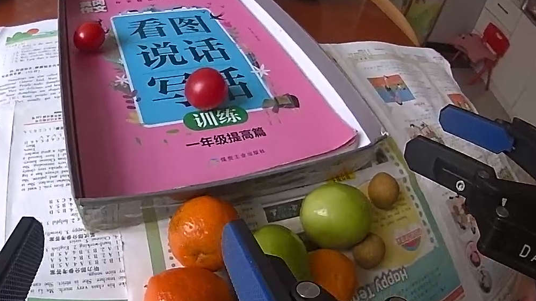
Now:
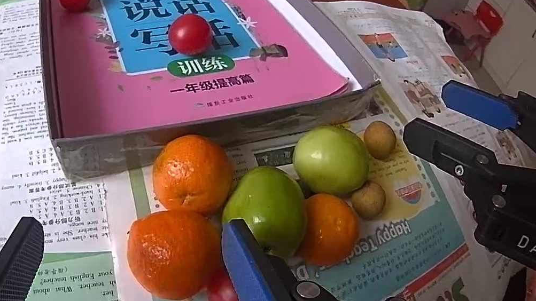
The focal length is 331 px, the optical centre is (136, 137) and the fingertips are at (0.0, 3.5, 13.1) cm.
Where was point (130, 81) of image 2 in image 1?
[147, 134]
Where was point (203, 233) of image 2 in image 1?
[214, 289]
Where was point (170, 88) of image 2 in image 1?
[186, 142]
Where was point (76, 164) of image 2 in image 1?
[96, 219]
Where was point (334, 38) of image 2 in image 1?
[345, 89]
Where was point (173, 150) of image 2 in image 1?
[189, 212]
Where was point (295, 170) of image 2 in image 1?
[301, 224]
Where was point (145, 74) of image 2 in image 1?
[161, 127]
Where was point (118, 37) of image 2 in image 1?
[136, 86]
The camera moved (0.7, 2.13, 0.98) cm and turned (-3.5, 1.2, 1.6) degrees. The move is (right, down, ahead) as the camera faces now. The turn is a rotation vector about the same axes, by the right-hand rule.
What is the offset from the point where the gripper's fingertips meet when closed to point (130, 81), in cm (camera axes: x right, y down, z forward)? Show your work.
Match in image 1: (147, 134)
Lens distortion: small
Corrected for the turn = (147, 134) rotated by (3.5, -1.2, -1.6) degrees = (140, 114)
Disparity in y = 114 - 81 = 33 px
Pixels from centre = 114 - 137 = -23 px
Depth = (focal length * move down - pixels from centre * move ahead) / disparity = (331 * 2.13 - (-23) * 0.98) / 33 = (705.03 - (-22.54)) / 33 = 727.57 / 33 = 22.0 cm
Right of the camera = (x - centre x) * depth / focal length = (130 - 136) * 22.0 / 331 = -0.4 cm
Down from the camera = (y - centre y) * depth / focal length = (81 - 137) * 22.0 / 331 = -3.7 cm
Offset = (right, down, depth) - fingertips = (-0.4, -3.7, 22.0) - (0.0, 3.5, 13.1) = (-0.4, -7.2, 8.9) cm
Would the fingertips close on that exact spot? no
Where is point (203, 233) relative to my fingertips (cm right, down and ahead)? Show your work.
Match in image 1: (214, 289)
Lens distortion: too large to triangulate
Depth ≈ 13.4 cm
Right of the camera ≈ 2.8 cm
Down from the camera ≈ 4.1 cm
Offset = (right, down, depth) - fingertips = (2.8, 4.1, 13.4) - (0.0, 3.5, 13.1) = (2.8, 0.6, 0.3) cm
Would the fingertips close on that exact spot? maybe
